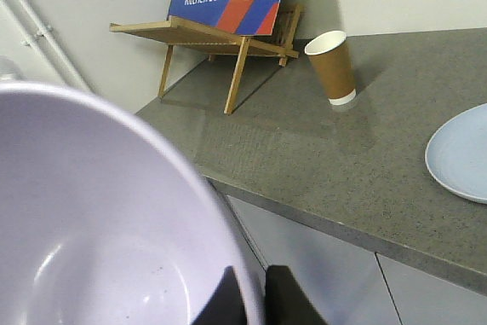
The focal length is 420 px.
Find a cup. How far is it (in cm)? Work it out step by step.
Position in the image: (328, 51)
Endpoints: (323, 33), (337, 105)
Apparent size = √((337 - 323)² + (105 - 33)²) = 73 px
Physical size ≈ 15.2 cm
Depth = focal length × physical size / apparent size = 420 × 15.2 / 73 = 87.5 cm
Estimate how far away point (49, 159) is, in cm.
15.4
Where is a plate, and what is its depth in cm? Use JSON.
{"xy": [478, 153], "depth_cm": 62.8}
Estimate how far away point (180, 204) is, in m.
0.151
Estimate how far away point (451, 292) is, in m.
0.578
